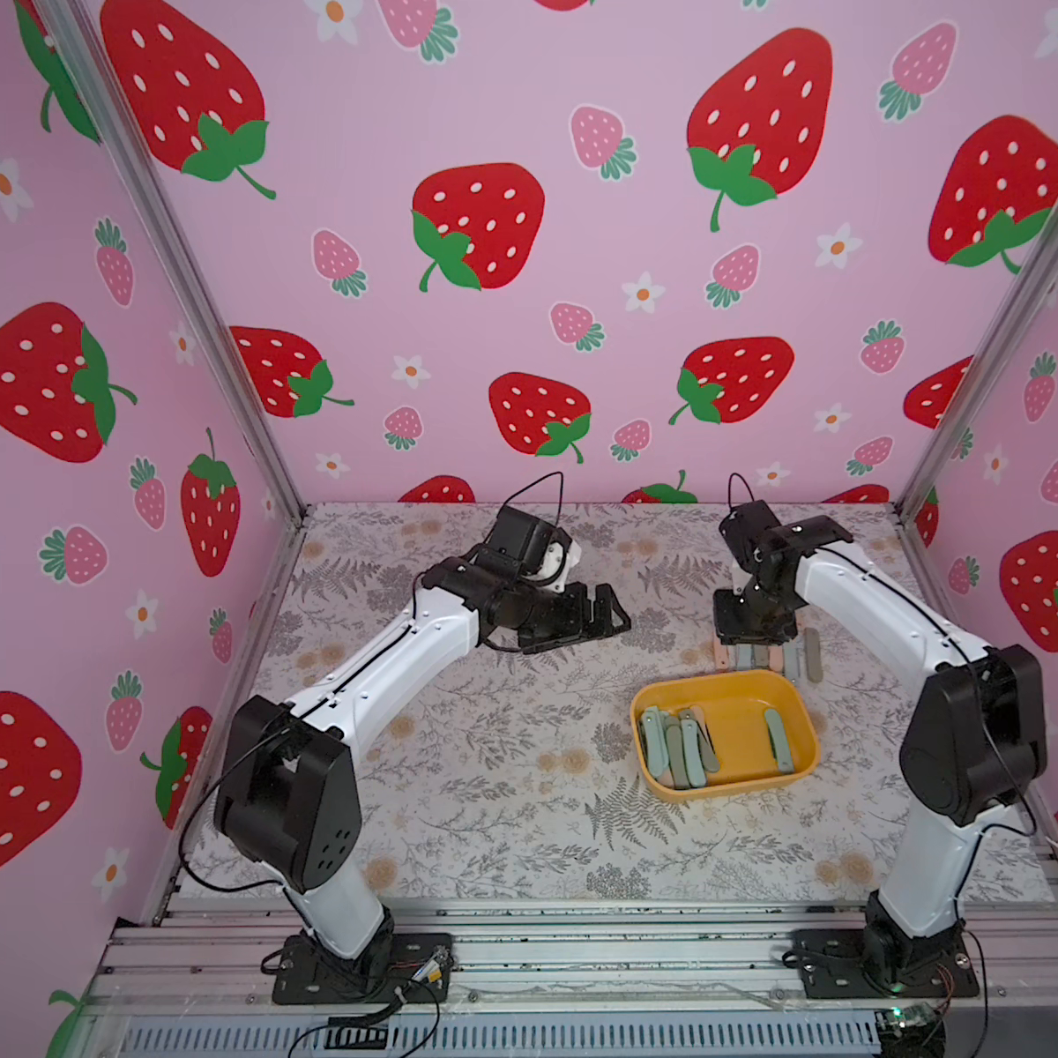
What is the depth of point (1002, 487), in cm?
101.6
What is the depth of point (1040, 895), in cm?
81.0
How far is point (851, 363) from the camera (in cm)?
104.8
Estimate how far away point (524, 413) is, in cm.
110.4
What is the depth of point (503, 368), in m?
1.052
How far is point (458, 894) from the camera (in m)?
0.810
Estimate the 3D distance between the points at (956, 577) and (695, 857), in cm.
69.6
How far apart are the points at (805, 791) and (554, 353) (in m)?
0.753
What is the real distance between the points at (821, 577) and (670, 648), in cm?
44.2
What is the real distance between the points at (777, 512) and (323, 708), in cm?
97.6
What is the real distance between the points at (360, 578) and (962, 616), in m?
1.053
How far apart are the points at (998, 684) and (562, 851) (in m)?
0.550
